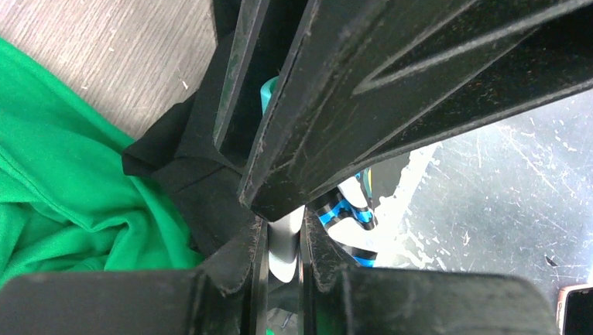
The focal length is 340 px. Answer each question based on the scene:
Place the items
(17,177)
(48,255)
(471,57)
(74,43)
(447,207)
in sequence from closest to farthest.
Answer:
(471,57) → (17,177) → (48,255) → (74,43) → (447,207)

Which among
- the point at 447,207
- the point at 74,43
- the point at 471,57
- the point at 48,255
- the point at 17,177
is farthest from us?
the point at 447,207

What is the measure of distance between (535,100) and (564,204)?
48.2cm

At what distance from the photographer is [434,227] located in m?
0.36

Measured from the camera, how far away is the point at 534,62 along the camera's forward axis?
0.237 ft

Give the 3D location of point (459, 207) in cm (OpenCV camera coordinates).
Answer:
(18.1, 4.5, 37.6)

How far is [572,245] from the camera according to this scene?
1.492ft

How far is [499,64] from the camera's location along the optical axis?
0.07 meters

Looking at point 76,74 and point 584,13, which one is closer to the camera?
point 584,13

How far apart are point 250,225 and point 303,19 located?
0.08 meters

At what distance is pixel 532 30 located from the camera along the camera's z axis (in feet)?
0.21

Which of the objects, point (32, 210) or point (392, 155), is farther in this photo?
point (32, 210)

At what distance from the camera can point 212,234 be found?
0.708 feet

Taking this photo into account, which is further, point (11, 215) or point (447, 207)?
point (447, 207)

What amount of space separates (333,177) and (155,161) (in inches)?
6.46

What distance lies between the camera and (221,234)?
0.21 metres

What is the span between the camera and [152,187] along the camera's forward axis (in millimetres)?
227

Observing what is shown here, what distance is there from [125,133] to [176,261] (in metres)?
0.10

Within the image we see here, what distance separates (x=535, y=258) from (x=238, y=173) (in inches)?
16.65

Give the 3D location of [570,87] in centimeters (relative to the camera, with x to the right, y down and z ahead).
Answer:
(5.6, -1.6, 7.0)

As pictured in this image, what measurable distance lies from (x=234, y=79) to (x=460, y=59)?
4.4 cm

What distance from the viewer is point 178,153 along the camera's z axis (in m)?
0.20

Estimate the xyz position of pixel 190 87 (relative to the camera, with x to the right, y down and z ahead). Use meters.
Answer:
(-0.086, -0.065, 0.268)
